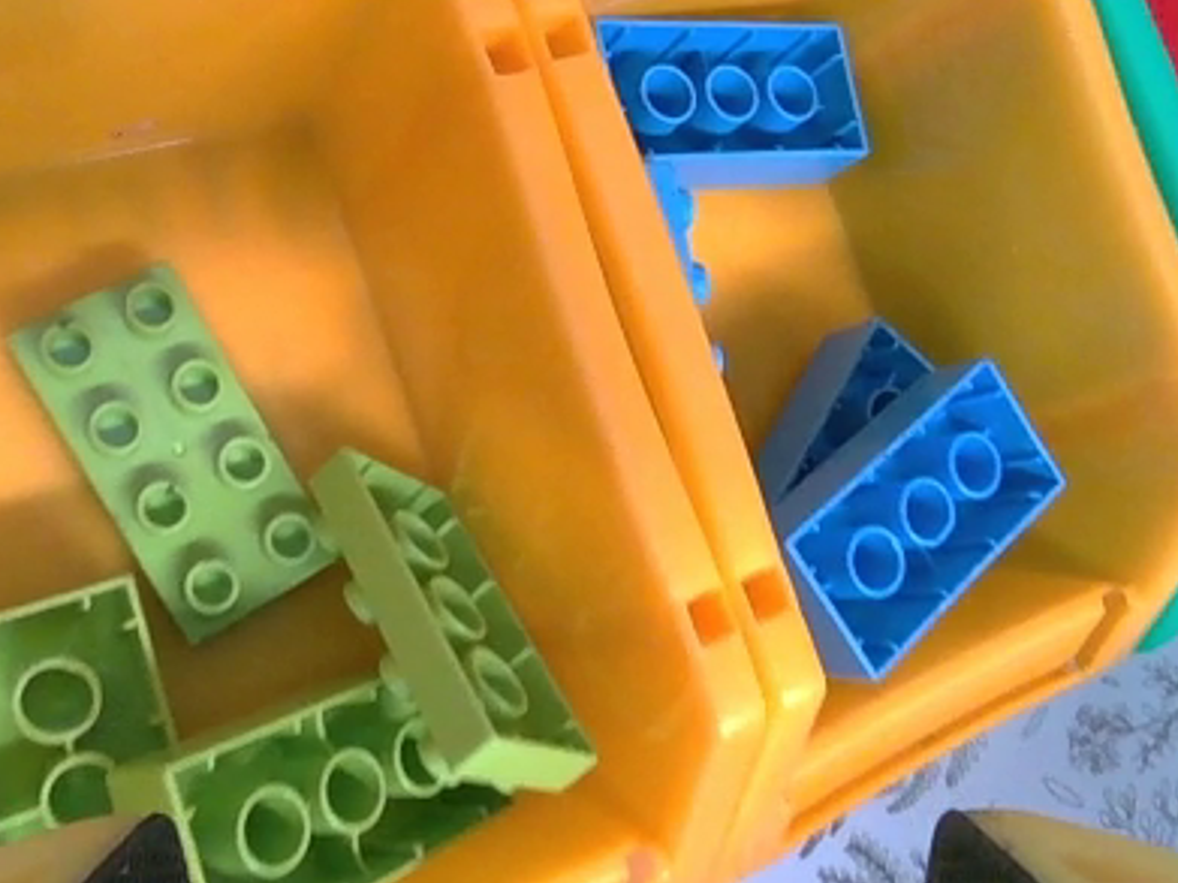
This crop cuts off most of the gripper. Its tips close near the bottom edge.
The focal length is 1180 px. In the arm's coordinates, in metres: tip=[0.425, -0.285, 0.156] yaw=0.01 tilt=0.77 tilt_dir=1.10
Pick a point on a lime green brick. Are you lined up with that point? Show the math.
Lime green brick: pixel (468, 664)
Spot straight below the gripper: (302, 786)
Gap right in the picture ~ 0.025 m
Gap up in the picture ~ 0.018 m
Picture right, in the arm's axes = (cos(yaw), sin(yaw)) = (cos(0.01), sin(0.01)) = (1.000, 0.010)
Picture up, in the arm's axes = (-sin(yaw), cos(yaw)) = (-0.010, 1.000)
Move = gap right * picture right + gap up * picture up = 0.025 * (1.000, 0.010) + 0.018 * (-0.010, 1.000) = (0.025, 0.018) m
Goal = tip + move = (0.425, -0.285) + (0.025, 0.018) = (0.450, -0.267) m
Distance to move = sqrt(0.025**2 + 0.018**2) = 0.031 m
Lined up (within 0.02 m)? 0.031 >= 0.02, so no
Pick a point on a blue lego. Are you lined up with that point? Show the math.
Blue lego: pixel (941, 480)
Spot straight below the gripper: (302, 786)
Gap right in the picture ~ 0.123 m
Gap up in the picture ~ 0.052 m
Picture right, in the arm's axes = (cos(yaw), sin(yaw)) = (cos(0.01), sin(0.01)) = (1.000, 0.010)
Picture up, in the arm's axes = (-sin(yaw), cos(yaw)) = (-0.010, 1.000)
Move = gap right * picture right + gap up * picture up = 0.123 * (1.000, 0.010) + 0.052 * (-0.010, 1.000) = (0.122, 0.053) m
Goal = tip + move = (0.425, -0.285) + (0.122, 0.053) = (0.547, -0.232) m
Distance to move = sqrt(0.122**2 + 0.053**2) = 0.133 m
Lined up (within 0.02 m)? 0.133 >= 0.02, so no
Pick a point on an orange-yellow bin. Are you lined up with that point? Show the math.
Orange-yellow bin: pixel (1001, 227)
Spot straight below the gripper: (302, 786)
Gap right in the picture ~ 0.141 m
Gap up in the picture ~ 0.107 m
Picture right, in the arm's axes = (cos(yaw), sin(yaw)) = (cos(0.01), sin(0.01)) = (1.000, 0.010)
Picture up, in the arm's axes = (-sin(yaw), cos(yaw)) = (-0.010, 1.000)
Move = gap right * picture right + gap up * picture up = 0.141 * (1.000, 0.010) + 0.107 * (-0.010, 1.000) = (0.140, 0.108) m
Goal = tip + move = (0.425, -0.285) + (0.140, 0.108) = (0.565, -0.177) m
Distance to move = sqrt(0.140**2 + 0.108**2) = 0.177 m
Lined up (within 0.02 m)? 0.177 >= 0.02, so no
